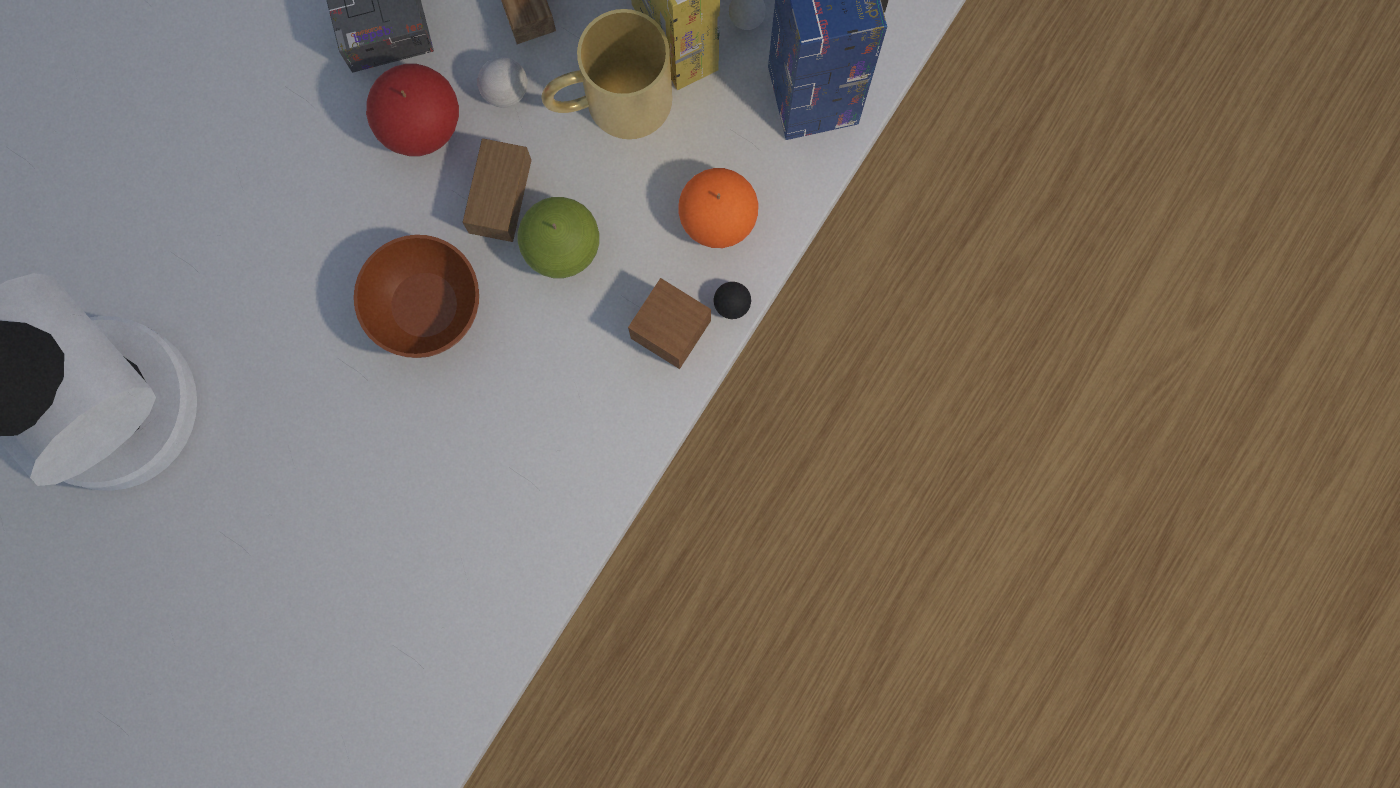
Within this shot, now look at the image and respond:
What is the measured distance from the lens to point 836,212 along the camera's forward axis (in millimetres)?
2070

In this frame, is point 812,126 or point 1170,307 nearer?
point 812,126

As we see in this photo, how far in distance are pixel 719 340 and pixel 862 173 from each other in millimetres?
799

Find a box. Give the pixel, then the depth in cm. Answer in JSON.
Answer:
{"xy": [823, 61], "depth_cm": 119.4}

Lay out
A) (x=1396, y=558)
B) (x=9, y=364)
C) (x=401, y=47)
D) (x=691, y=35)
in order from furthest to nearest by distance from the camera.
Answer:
(x=1396, y=558) → (x=401, y=47) → (x=691, y=35) → (x=9, y=364)

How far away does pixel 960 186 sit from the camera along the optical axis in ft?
6.805

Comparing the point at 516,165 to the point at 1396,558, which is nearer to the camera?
the point at 516,165

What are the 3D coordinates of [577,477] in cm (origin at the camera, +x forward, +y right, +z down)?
(132.6, -10.3, 7.0)

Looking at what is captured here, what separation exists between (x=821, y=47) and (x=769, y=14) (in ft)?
0.784

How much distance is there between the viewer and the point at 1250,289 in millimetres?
2051

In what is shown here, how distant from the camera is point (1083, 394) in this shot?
2.031 m

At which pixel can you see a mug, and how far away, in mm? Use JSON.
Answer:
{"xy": [622, 68], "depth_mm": 1377}

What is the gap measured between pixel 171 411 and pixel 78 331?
142 mm

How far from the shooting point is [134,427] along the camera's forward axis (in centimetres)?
123.6

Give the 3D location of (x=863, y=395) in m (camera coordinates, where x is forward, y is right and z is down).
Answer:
(2.032, 0.211, 0.002)

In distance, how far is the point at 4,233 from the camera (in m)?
1.360

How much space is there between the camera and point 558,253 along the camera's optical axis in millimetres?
1296

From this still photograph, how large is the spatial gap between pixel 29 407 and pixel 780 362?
42.96 inches

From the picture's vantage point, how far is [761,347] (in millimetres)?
2042
